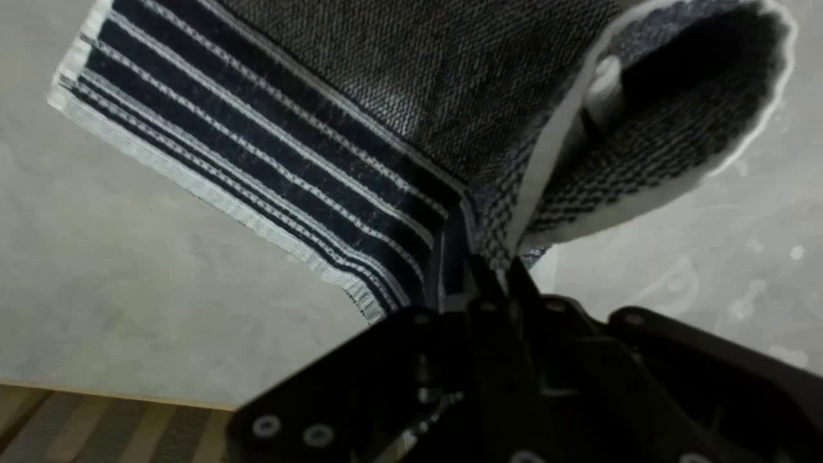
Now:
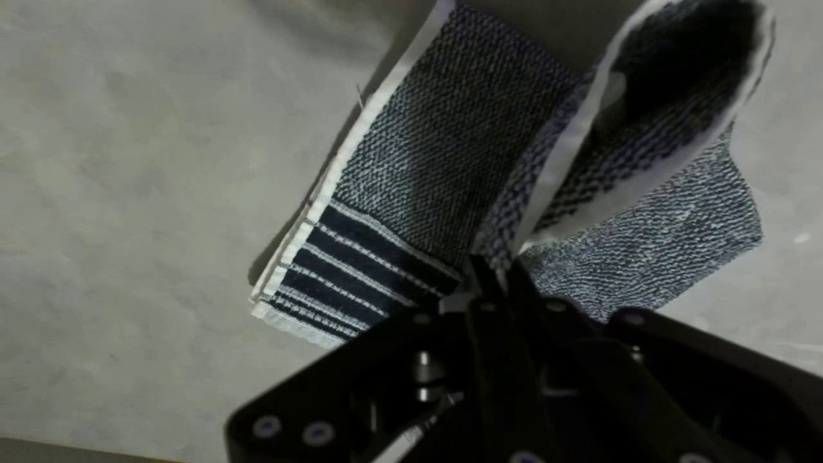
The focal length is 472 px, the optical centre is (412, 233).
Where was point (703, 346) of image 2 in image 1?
on the gripper
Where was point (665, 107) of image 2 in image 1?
moved
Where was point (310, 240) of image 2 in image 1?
[116, 6]
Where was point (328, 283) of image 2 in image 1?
[147, 72]
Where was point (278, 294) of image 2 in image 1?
[85, 84]
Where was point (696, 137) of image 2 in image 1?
moved
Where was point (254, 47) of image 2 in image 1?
out of view
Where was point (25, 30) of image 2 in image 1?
out of view
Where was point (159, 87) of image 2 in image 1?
out of view
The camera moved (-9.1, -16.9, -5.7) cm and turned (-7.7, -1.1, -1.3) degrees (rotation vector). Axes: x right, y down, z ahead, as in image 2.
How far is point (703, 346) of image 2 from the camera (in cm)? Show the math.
Match in image 1: it moves with the camera, so can't triangulate
Estimated depth ≈ 10.9 cm
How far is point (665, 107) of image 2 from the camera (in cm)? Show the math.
Match in image 1: it moved, so can't triangulate
Estimated depth ≈ 16.1 cm
